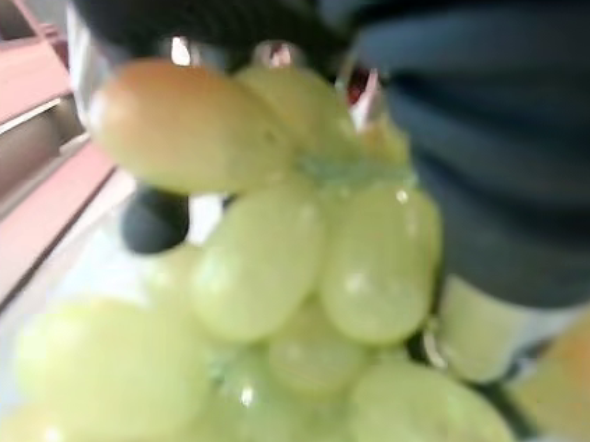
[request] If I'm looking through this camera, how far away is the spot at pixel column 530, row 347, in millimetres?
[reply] around 83mm
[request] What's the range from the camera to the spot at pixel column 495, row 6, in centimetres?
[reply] around 4.8cm
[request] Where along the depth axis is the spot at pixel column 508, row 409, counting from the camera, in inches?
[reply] around 3.9in
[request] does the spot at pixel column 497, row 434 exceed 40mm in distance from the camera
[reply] yes
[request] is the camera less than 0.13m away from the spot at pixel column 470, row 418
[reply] yes
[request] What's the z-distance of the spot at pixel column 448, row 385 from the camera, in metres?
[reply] around 0.095m
